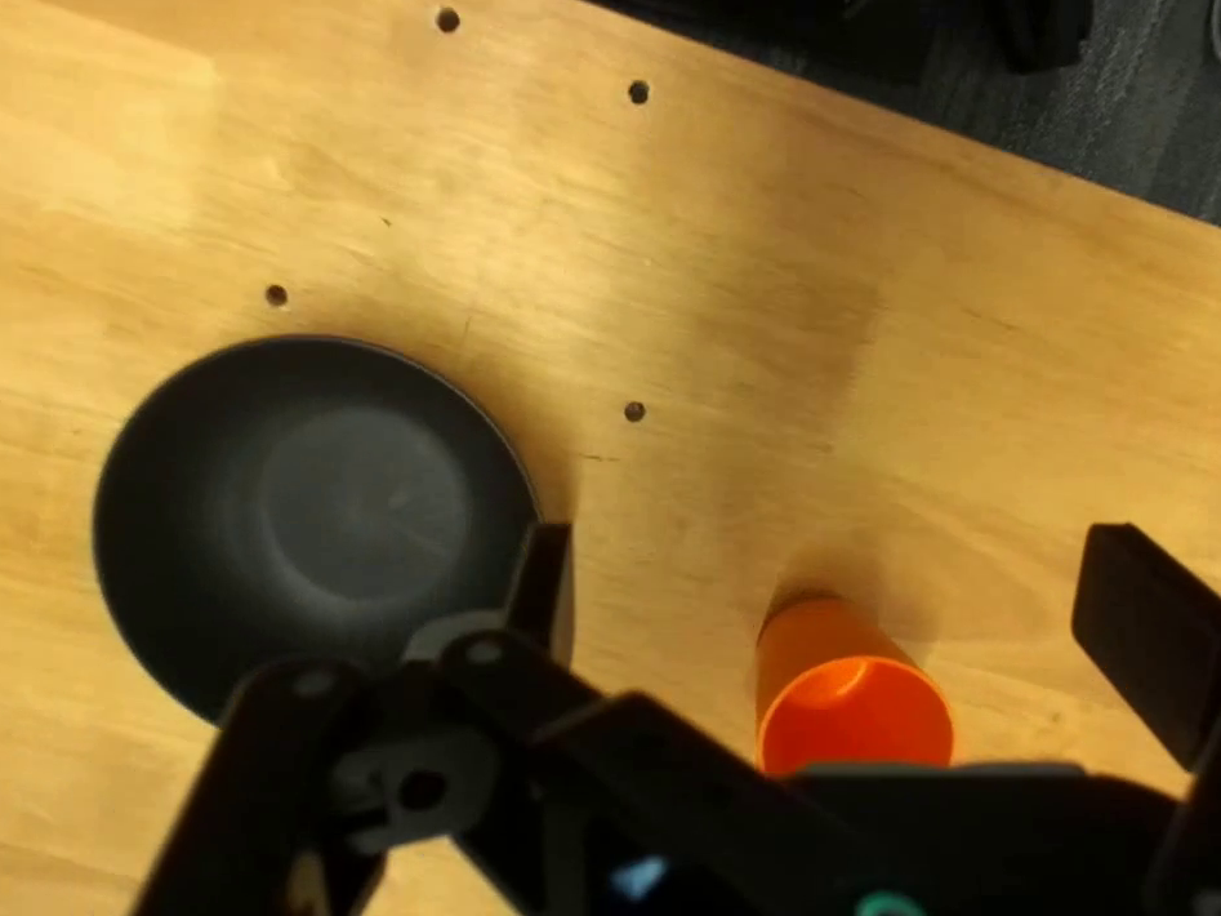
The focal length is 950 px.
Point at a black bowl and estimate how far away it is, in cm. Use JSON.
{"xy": [316, 501], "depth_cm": 42.8}
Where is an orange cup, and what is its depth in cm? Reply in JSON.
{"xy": [849, 705], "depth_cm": 42.5}
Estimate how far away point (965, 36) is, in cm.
110.3
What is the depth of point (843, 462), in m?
0.429
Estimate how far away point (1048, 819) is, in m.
0.089
